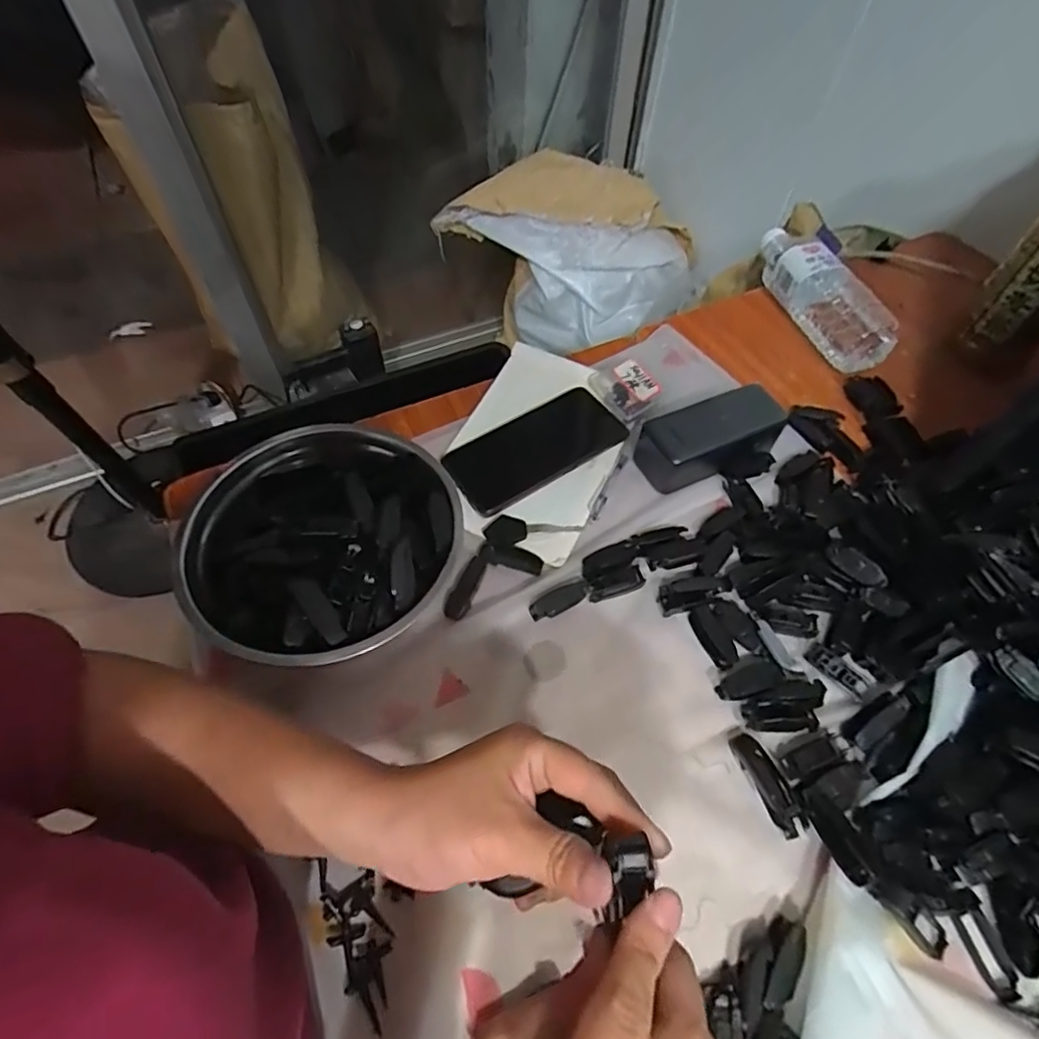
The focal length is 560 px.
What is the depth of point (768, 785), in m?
0.370
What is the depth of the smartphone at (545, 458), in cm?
53.3
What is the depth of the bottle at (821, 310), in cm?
62.9
